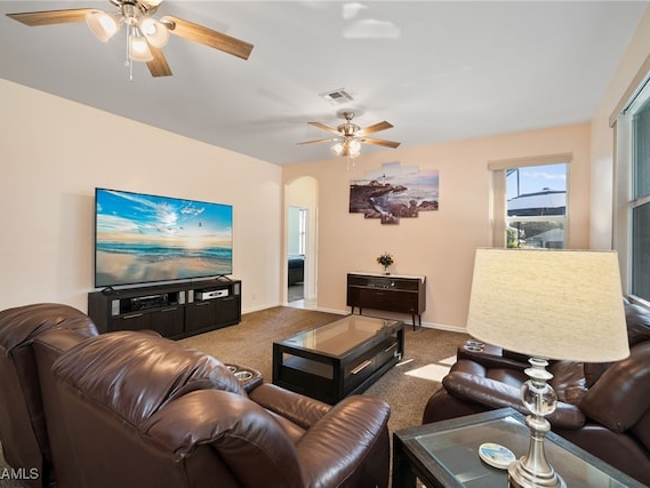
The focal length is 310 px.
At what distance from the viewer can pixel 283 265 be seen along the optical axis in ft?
20.4

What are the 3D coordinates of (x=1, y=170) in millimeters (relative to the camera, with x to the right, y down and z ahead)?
(-3103, -701, 2989)

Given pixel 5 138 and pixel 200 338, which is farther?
pixel 200 338

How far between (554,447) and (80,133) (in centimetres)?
474

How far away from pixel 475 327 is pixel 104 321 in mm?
3780

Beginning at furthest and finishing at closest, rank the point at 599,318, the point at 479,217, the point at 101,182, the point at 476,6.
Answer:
the point at 479,217, the point at 101,182, the point at 476,6, the point at 599,318

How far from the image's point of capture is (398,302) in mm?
4658

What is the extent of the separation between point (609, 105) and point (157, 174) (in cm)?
519

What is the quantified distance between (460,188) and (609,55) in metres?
2.20

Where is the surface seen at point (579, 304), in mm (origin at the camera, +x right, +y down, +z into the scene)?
(664, 158, 808)

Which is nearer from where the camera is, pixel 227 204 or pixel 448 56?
pixel 448 56

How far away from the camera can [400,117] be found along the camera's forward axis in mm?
3745

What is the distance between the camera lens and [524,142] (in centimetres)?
419

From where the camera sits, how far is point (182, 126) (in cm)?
413

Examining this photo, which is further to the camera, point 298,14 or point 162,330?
point 162,330

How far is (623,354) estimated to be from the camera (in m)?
0.81

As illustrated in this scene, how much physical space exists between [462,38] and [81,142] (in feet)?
13.0

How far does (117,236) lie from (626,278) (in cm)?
519

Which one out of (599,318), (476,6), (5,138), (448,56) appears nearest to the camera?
(599,318)

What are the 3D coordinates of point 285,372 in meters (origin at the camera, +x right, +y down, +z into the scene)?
(-0.34, 1.10, 2.67)

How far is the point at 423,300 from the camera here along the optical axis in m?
4.69

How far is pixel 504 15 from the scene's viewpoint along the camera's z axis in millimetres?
2094

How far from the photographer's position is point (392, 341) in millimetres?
3315
